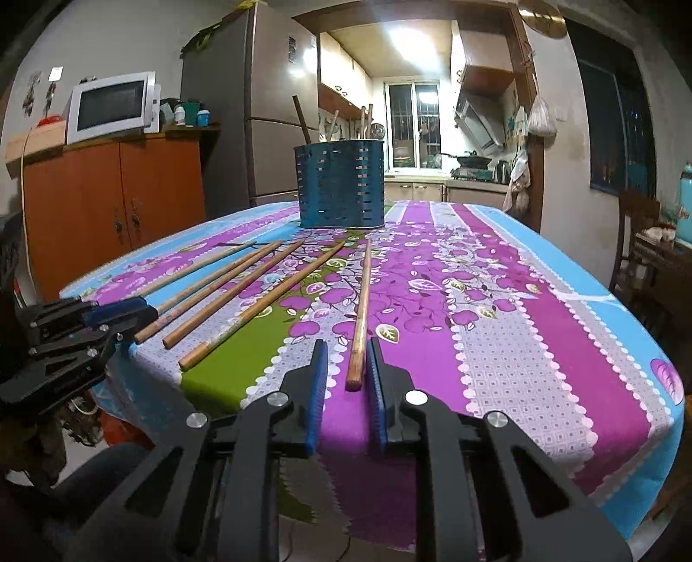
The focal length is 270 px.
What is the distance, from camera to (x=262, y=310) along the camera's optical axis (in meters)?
0.182

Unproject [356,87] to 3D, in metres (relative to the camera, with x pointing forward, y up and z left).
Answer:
(2.415, 2.280, -0.097)

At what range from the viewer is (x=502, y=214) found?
58.0 cm

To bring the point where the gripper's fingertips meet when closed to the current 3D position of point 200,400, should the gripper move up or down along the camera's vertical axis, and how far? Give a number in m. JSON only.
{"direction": "down", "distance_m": 0.022}

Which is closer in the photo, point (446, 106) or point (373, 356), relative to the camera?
point (373, 356)

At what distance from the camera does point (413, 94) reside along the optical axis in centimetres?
294.8

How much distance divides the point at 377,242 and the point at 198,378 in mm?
269

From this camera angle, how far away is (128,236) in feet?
2.312

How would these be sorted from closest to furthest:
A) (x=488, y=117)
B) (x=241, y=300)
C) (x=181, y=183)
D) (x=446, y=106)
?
1. (x=241, y=300)
2. (x=181, y=183)
3. (x=488, y=117)
4. (x=446, y=106)

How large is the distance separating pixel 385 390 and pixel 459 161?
2.543 metres

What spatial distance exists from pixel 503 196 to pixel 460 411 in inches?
71.19

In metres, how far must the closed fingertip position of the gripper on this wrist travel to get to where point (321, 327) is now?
0.037

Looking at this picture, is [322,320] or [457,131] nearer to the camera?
[322,320]

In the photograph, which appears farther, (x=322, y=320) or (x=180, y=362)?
(x=322, y=320)

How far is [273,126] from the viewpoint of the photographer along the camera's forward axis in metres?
1.008

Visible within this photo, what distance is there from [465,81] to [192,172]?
2039 mm

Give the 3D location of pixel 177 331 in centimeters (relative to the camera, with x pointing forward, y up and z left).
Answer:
(14.8, -3.0, 11.2)

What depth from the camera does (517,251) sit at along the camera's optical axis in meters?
0.281

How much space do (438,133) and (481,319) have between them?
385.8 centimetres

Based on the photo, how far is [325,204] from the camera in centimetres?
40.8

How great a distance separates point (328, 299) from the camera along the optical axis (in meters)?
0.194

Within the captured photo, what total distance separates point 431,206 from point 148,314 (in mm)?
665

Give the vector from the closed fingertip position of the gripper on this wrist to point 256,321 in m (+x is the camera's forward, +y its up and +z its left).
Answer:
(0.039, 0.013, 0.062)

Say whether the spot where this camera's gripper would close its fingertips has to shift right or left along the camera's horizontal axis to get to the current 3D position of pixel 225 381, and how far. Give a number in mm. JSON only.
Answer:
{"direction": "left", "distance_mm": 61}

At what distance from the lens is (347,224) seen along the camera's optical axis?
16.17 inches

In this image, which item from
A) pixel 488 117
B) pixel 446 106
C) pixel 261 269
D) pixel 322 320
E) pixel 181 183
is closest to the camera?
pixel 322 320

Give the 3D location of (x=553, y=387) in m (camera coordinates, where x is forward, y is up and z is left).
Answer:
(0.093, -0.050, -0.101)
